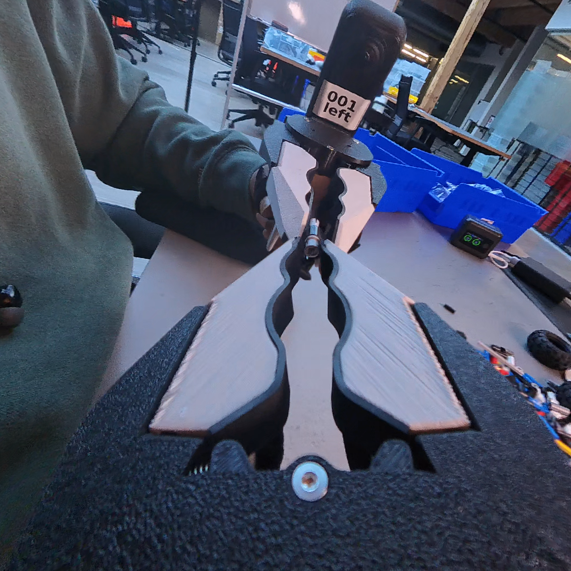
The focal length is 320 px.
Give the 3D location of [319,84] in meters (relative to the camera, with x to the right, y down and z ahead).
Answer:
(0.027, -0.152, 0.235)

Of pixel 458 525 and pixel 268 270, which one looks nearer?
pixel 458 525

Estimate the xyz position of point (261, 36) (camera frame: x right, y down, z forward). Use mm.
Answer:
(-182, -2095, 2651)

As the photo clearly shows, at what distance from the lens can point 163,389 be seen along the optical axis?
7.4 cm

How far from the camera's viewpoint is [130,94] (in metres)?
0.336

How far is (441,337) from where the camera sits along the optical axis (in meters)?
0.082

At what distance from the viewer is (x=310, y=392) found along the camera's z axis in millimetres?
249

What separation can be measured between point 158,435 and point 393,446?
0.148 ft

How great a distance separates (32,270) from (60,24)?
0.700 feet

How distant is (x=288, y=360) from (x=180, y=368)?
0.636ft

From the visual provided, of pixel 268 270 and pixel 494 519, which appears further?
pixel 268 270

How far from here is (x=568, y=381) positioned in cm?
35.9

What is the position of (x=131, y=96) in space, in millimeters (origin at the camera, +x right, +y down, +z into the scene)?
(-154, -195, 339)

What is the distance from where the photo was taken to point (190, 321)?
0.305 feet

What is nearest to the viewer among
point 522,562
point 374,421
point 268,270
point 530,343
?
point 522,562

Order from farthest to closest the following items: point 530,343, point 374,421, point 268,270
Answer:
point 530,343 > point 268,270 > point 374,421

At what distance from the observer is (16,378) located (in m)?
0.160

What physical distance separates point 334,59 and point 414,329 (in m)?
0.214

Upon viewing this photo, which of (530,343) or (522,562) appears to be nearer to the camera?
(522,562)

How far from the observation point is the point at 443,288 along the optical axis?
1.483 ft

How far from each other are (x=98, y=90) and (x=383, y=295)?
0.349 m

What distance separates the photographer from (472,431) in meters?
0.061
